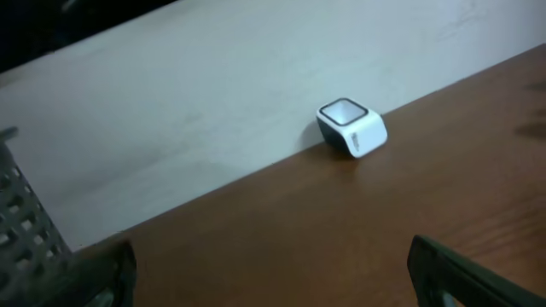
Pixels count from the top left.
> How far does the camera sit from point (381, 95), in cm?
roughly 65.4 cm
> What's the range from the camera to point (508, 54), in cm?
roughly 67.5 cm
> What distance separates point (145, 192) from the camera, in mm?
roughly 628 mm
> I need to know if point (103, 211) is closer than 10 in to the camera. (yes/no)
no
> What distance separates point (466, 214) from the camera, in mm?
roughly 332 mm
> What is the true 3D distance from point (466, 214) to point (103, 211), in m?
roughly 0.688 m
